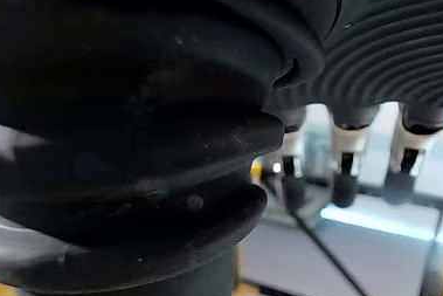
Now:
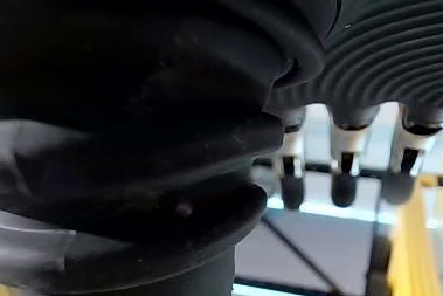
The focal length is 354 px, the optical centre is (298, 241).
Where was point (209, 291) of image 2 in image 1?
on the gripper
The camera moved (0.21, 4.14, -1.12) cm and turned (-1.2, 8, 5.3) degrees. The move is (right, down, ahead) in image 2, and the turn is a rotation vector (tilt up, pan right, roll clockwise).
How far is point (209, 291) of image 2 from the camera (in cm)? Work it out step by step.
Match in image 1: it moves with the camera, so can't triangulate
Estimated depth ≈ 7.0 cm
